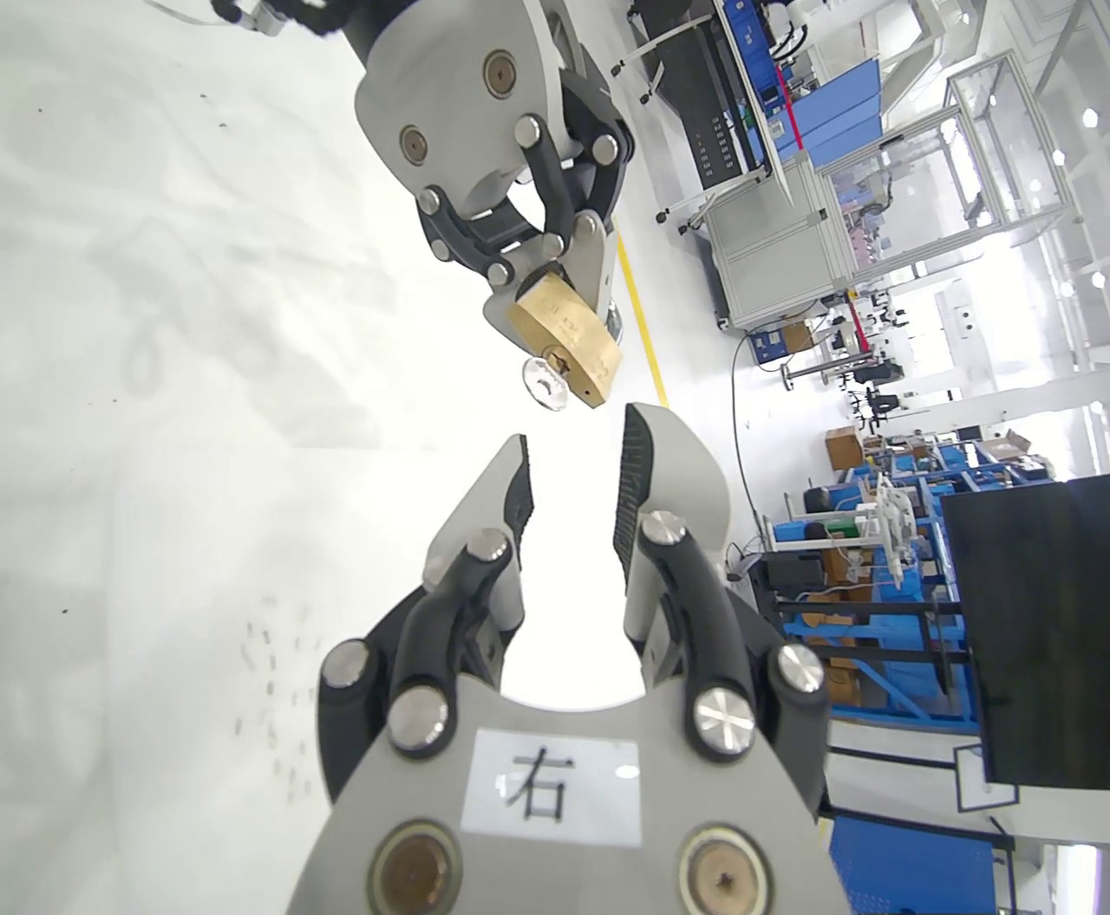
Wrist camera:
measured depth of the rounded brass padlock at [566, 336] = 14.3 centimeters
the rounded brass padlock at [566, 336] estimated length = 4.4 centimeters
